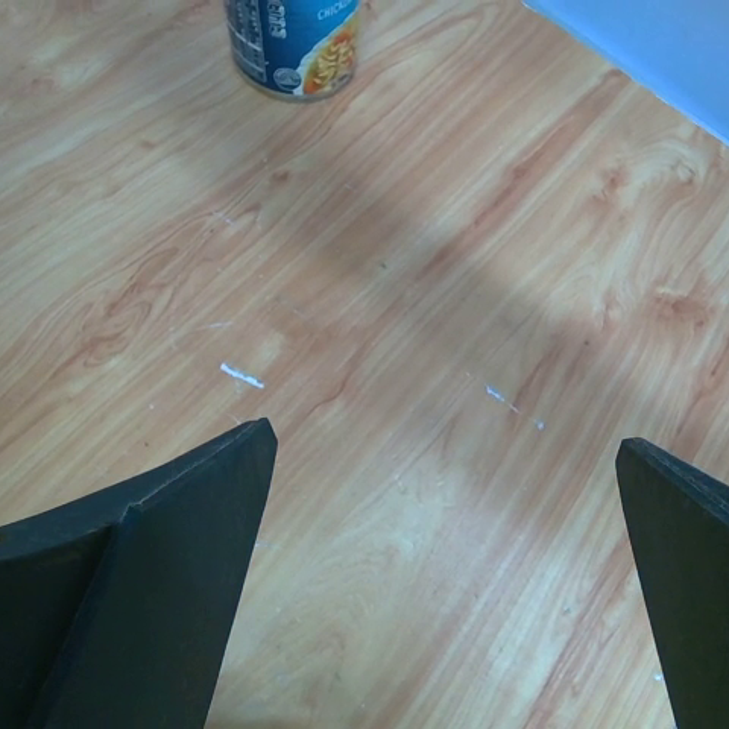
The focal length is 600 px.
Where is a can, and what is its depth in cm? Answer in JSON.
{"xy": [293, 46], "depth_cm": 35.7}
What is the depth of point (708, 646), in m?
0.10
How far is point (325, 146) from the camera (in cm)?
39.0
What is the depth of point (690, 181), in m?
0.44
